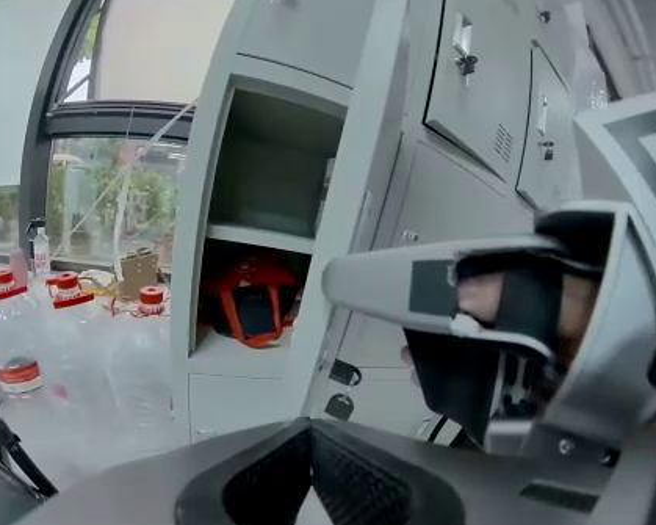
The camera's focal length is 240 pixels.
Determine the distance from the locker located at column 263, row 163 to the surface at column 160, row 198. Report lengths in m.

0.615

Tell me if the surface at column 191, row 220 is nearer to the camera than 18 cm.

nope

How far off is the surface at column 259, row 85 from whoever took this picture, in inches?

10.9

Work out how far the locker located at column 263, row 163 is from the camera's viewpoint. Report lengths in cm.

61.2

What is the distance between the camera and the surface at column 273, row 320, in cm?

43.5

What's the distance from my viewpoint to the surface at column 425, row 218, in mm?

405

